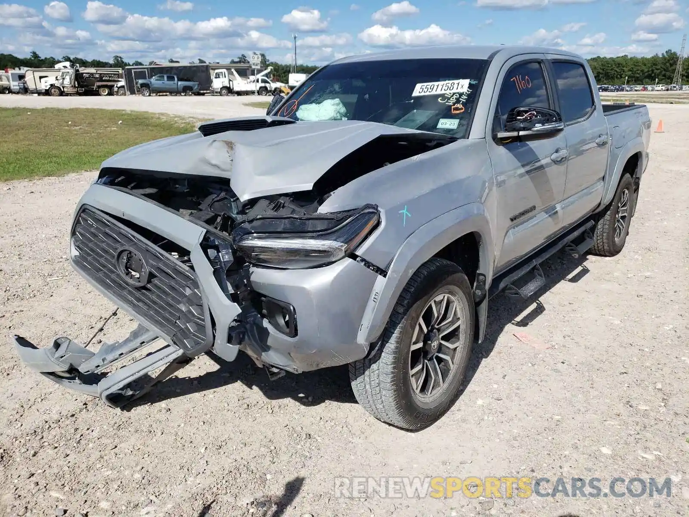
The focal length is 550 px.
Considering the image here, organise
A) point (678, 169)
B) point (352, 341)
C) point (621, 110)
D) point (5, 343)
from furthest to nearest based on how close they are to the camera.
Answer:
point (678, 169), point (621, 110), point (5, 343), point (352, 341)

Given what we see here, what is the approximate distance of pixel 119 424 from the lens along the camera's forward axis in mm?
3006

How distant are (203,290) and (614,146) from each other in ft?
14.0

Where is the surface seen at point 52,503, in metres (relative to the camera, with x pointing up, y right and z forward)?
(-1.10, -1.31, 2.46)

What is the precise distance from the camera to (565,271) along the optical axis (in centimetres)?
544

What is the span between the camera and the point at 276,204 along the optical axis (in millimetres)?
2613

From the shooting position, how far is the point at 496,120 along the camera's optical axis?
11.1ft

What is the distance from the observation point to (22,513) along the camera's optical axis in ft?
7.84

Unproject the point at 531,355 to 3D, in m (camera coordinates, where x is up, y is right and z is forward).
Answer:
(-0.68, 1.31, 3.82)

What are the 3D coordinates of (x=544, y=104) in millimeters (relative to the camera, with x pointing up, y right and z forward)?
(1146, 1482, 4055)

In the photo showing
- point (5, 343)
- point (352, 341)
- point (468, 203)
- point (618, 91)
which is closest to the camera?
point (352, 341)

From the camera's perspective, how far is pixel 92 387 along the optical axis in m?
2.96

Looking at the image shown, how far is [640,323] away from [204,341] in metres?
3.47

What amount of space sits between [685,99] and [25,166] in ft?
166

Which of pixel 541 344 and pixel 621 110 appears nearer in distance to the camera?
pixel 541 344

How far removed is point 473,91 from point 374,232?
1596 mm

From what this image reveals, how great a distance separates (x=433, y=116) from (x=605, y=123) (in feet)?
7.24

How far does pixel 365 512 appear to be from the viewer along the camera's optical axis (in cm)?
245

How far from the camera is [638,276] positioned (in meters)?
5.27

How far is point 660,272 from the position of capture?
17.6 ft

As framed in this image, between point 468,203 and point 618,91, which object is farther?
point 618,91

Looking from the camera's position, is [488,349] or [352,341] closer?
[352,341]

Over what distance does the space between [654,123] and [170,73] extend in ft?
120
